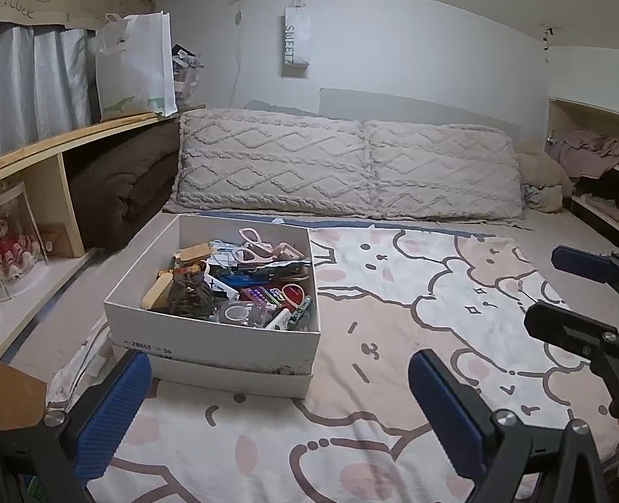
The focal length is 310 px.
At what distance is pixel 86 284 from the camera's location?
0.521 metres

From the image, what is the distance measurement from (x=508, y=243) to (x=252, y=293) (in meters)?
0.782

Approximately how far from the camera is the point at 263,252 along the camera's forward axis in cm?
59.4

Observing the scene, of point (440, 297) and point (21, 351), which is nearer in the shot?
point (21, 351)

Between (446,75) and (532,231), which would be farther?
(446,75)

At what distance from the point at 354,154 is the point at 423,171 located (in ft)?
0.839

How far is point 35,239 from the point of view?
480mm

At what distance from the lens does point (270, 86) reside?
131.7 cm

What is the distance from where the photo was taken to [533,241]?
0.907 m

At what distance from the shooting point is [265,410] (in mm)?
340

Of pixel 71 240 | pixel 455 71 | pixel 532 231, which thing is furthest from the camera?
pixel 455 71

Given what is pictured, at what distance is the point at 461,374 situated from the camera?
15.65 inches

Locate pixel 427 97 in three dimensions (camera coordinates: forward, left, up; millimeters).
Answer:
(1340, -611, 774)

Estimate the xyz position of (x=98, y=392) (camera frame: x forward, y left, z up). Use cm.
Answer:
(7.0, 6.3, -4.3)

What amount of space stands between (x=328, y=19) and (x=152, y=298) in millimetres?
1418

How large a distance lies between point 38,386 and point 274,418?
29.2 centimetres

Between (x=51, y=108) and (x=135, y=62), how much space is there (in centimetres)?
31.6

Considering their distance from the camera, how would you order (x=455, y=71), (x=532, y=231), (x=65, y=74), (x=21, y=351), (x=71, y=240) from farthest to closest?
(x=455, y=71) → (x=532, y=231) → (x=65, y=74) → (x=71, y=240) → (x=21, y=351)

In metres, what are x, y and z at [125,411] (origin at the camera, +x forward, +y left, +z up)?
(0.077, 0.059, -0.052)

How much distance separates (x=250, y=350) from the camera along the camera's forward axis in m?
0.331

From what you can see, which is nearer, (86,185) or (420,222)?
(86,185)

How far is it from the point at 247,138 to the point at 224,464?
91.7 centimetres

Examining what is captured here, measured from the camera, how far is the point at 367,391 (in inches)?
14.85
